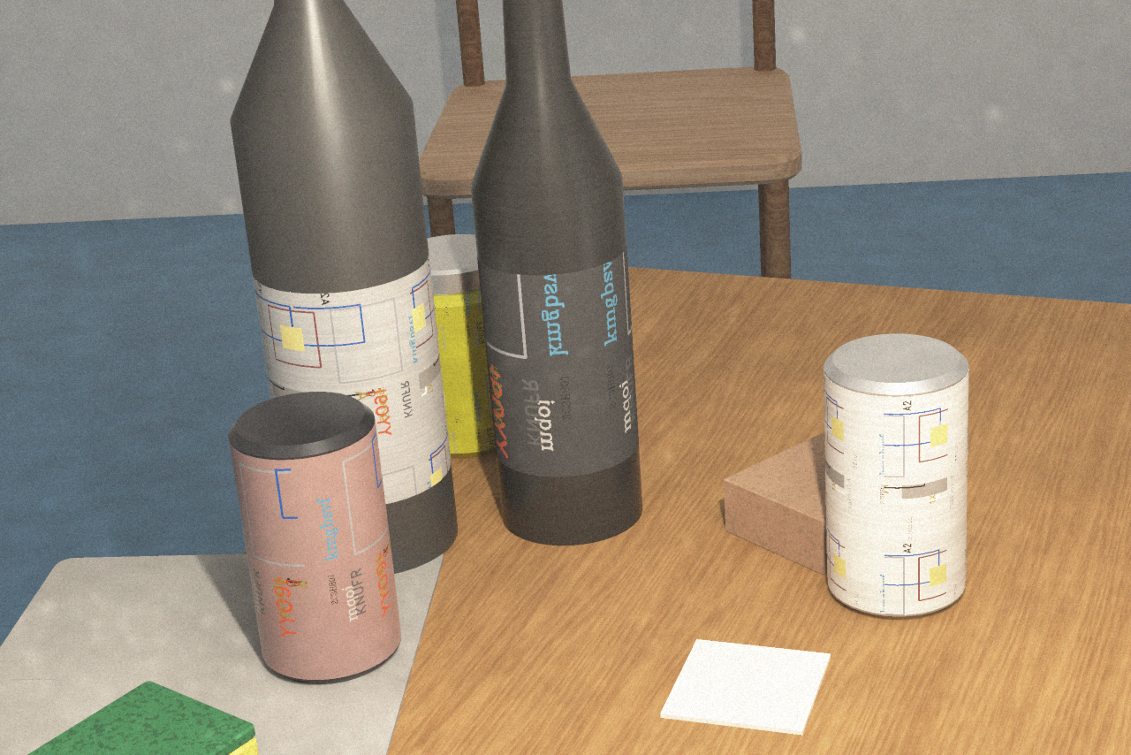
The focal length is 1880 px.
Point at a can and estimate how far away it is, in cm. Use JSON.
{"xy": [316, 536], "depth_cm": 83.2}
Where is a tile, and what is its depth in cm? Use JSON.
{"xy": [747, 686], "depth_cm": 84.0}
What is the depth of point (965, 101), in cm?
336.6
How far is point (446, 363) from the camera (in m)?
1.05
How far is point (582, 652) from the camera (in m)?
0.88
